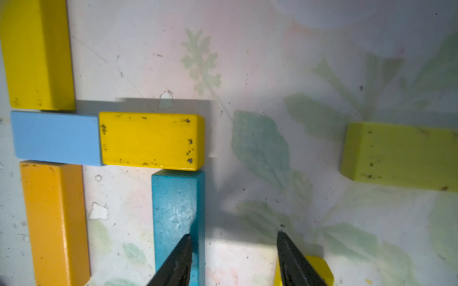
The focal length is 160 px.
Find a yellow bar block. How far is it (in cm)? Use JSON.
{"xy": [392, 154], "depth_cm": 8.0}
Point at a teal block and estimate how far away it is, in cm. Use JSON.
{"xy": [179, 187], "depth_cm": 9.4}
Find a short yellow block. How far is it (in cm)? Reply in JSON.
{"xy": [317, 262], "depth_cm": 10.0}
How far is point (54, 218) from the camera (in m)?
0.108
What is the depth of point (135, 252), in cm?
12.2
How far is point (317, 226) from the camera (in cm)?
10.3
